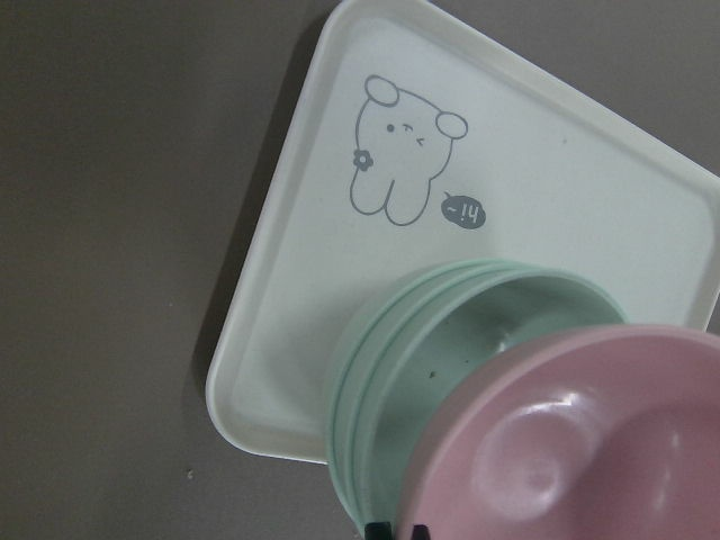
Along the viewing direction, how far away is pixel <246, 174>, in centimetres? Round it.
23 cm.
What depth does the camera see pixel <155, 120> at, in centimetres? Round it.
21 cm.
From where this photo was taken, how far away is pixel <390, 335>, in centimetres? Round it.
23 cm.
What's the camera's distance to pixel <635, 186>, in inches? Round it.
12 in.
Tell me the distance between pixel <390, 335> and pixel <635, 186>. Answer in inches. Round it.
8 in.
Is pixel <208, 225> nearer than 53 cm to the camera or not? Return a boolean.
True
